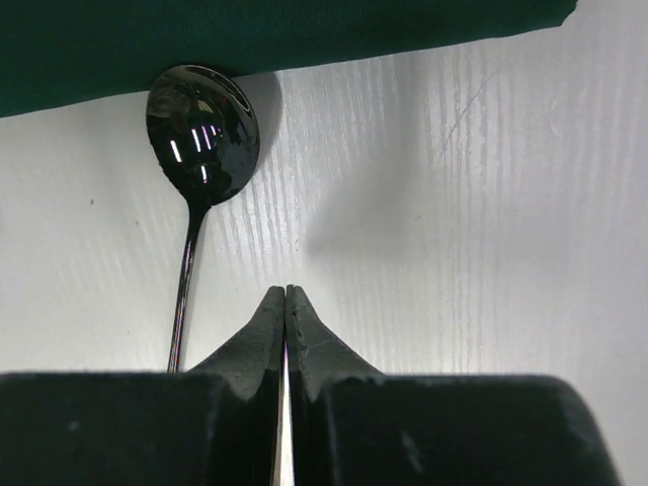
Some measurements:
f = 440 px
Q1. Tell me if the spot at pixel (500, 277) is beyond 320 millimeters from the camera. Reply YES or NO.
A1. NO

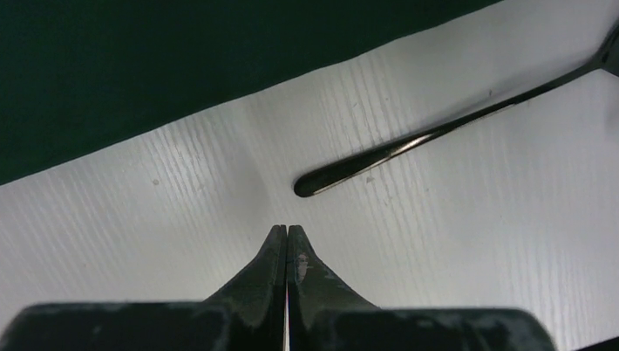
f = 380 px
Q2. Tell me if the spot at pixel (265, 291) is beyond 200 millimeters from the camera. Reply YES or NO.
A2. NO

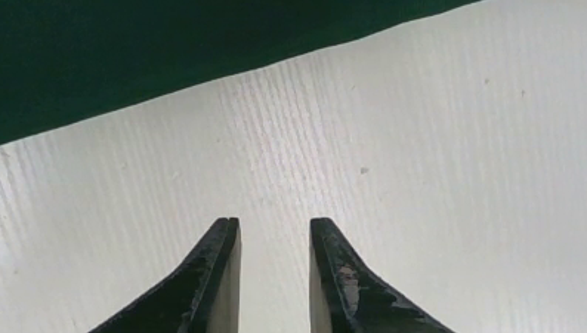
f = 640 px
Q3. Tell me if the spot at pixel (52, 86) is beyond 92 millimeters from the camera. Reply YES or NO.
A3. YES

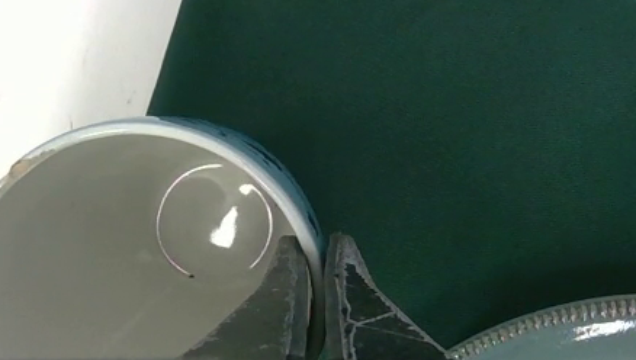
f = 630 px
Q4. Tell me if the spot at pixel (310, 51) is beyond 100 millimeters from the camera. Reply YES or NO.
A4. YES

